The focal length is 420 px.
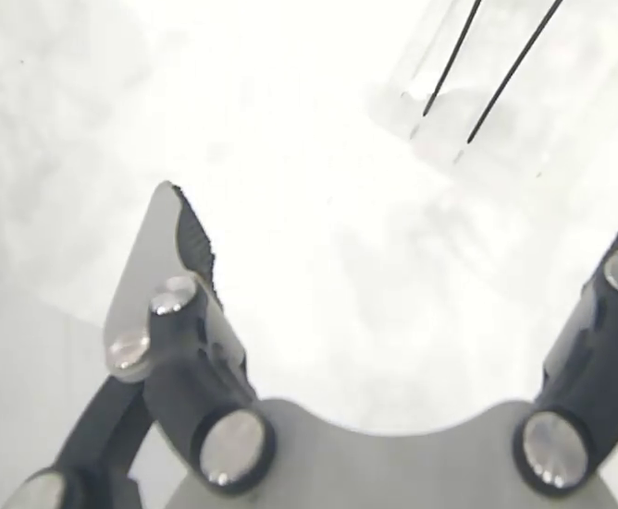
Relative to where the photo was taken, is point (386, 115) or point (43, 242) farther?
point (43, 242)

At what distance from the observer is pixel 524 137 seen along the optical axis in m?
0.184

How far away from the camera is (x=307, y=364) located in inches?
13.12

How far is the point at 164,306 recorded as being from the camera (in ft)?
0.295

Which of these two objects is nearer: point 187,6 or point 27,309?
point 187,6

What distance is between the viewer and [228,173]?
0.283m

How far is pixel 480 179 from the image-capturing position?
0.207 metres

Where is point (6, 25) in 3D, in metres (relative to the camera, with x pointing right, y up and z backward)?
(-0.180, 0.145, -0.292)

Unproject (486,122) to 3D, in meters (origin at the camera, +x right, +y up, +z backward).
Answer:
(0.088, 0.066, -0.190)

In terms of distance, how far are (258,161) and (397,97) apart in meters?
0.100

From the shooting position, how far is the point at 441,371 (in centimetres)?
28.2

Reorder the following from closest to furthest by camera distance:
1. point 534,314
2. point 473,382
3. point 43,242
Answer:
point 534,314, point 473,382, point 43,242

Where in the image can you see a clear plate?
(614,56)

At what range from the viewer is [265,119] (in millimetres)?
251

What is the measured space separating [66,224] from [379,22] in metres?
0.283

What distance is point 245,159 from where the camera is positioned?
27.2cm

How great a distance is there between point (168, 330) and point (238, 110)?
197mm

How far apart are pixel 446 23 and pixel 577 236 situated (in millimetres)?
133
